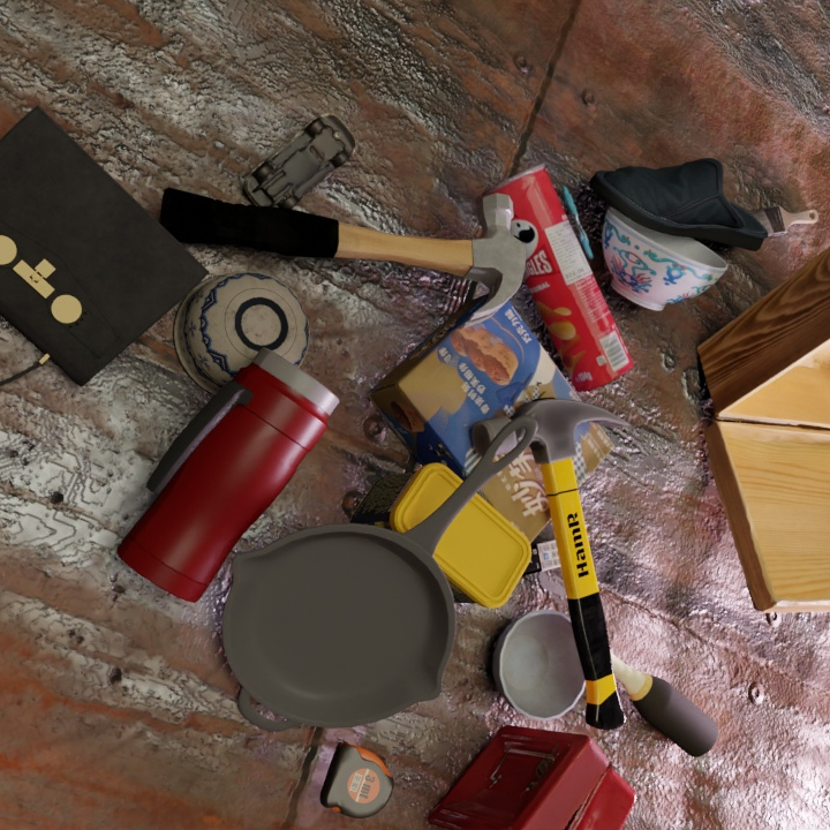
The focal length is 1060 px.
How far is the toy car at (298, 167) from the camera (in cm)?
97.0
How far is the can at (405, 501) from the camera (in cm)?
96.3
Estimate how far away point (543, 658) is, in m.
1.021
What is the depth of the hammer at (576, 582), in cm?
101.2
